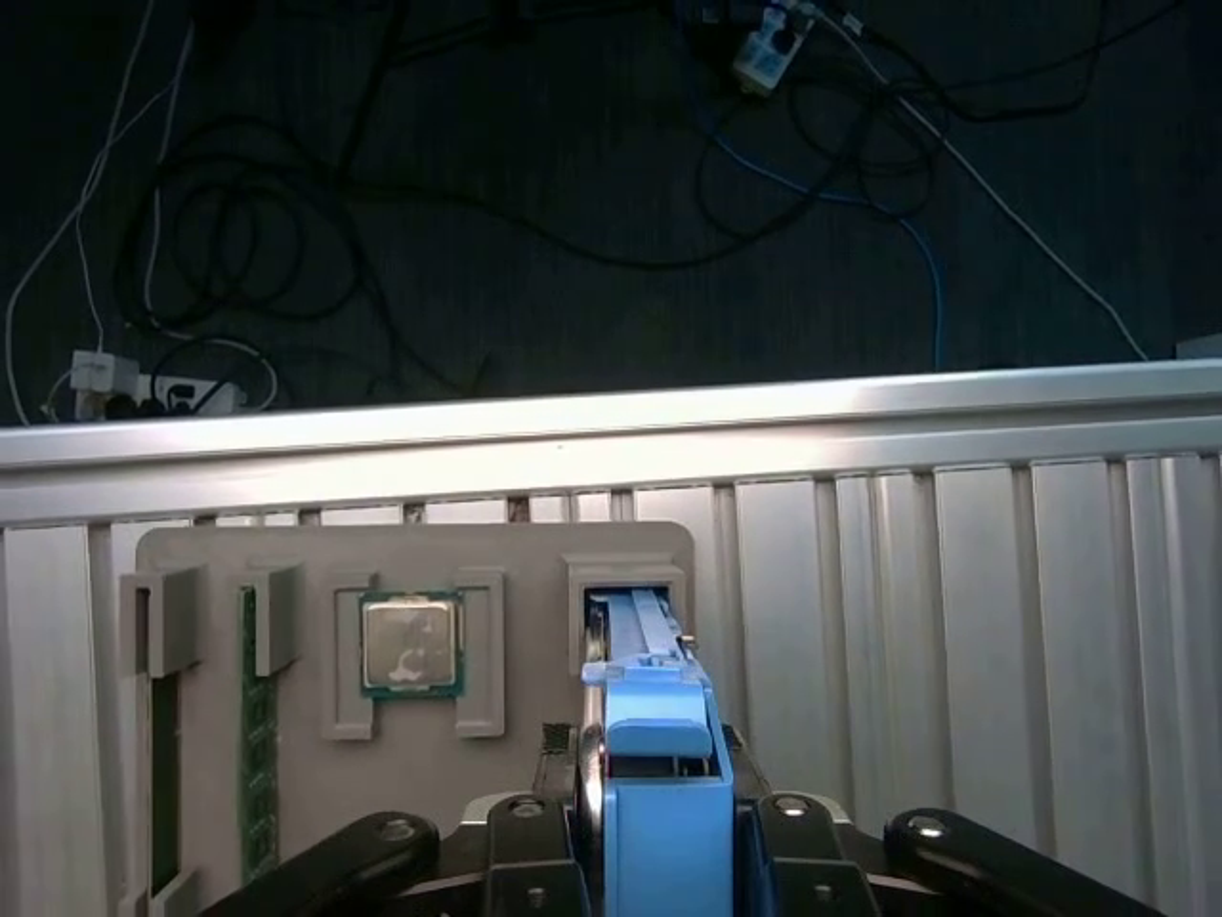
**Question:** I'm curious, is the processor chip wider than 8 cm?
A: No
B: Yes
**Answer:** A

**Question:** Horizontally speaking, does the processor chip need to move left or right to be in the middle of the image?
A: left
B: right
**Answer:** B

